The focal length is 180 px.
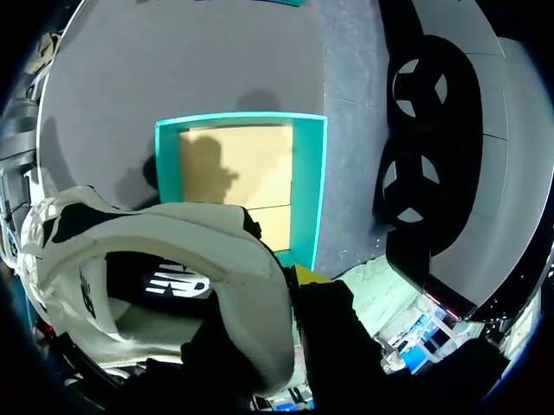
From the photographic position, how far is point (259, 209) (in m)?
0.47

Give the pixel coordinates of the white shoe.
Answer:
(172, 258)

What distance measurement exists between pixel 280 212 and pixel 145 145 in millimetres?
388

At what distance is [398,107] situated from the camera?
1.31m

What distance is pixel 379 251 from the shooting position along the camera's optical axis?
196.1 centimetres

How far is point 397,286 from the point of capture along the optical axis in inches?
103.89

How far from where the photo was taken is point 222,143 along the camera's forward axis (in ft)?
1.28

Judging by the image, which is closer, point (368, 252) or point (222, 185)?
point (222, 185)

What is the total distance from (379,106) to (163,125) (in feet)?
5.64

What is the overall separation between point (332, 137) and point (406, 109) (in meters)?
0.83

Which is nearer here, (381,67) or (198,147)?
(198,147)

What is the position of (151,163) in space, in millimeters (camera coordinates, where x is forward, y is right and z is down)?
(351, -304, -84)

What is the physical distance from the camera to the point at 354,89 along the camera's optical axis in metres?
1.23

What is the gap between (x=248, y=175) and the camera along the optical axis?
43.3cm

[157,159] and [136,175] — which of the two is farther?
[136,175]

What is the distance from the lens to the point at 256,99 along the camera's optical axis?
386 millimetres

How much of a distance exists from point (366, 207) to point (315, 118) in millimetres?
1552

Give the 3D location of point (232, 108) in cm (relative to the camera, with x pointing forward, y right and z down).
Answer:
(37.6, -11.1, -20.9)
